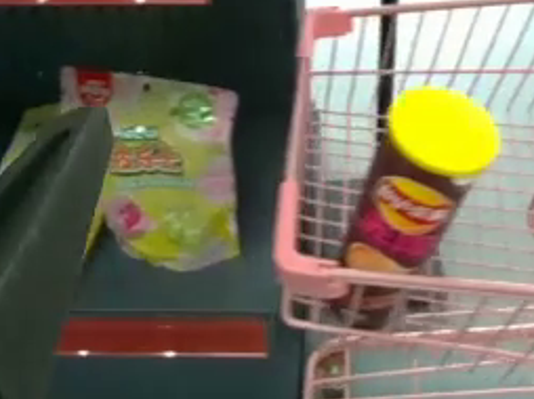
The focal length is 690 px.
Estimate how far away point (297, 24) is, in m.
0.77
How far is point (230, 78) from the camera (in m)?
0.82
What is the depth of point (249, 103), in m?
0.85
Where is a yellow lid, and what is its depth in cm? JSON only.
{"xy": [444, 131], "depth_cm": 40.9}
